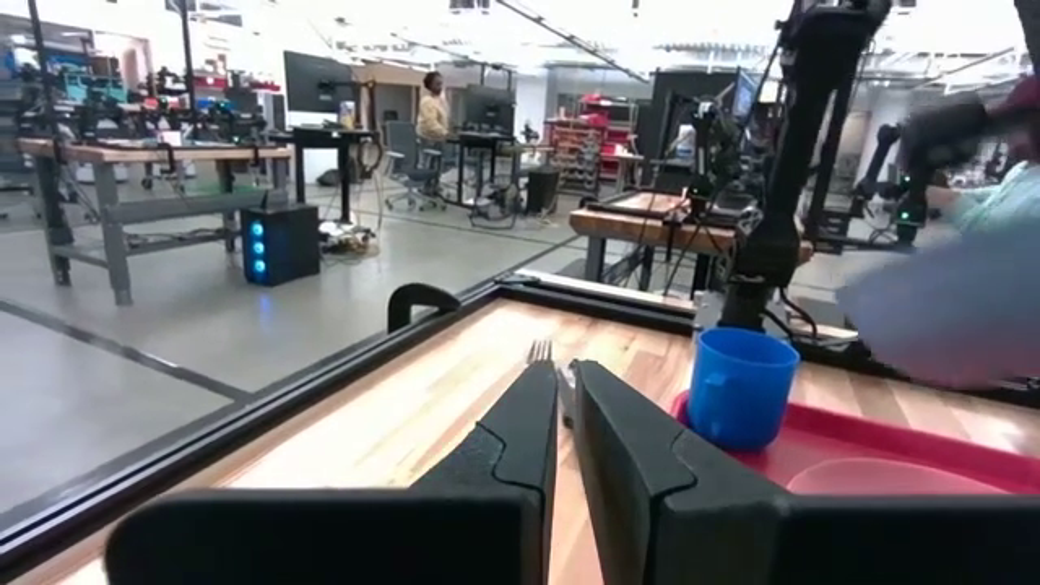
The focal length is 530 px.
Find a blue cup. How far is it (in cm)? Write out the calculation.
Position in the image: (745, 364)
Edges: (694, 378), (787, 401)
Span in the image = √((787 - 694)² + (401 - 378)²) = 96 px
True span ≈ 8.0 cm
Distance = focal length × true span / span in the image = 530 × 8.0 / 96 = 44.2 cm
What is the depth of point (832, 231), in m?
1.981
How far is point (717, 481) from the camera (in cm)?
6.0
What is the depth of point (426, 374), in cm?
58.5
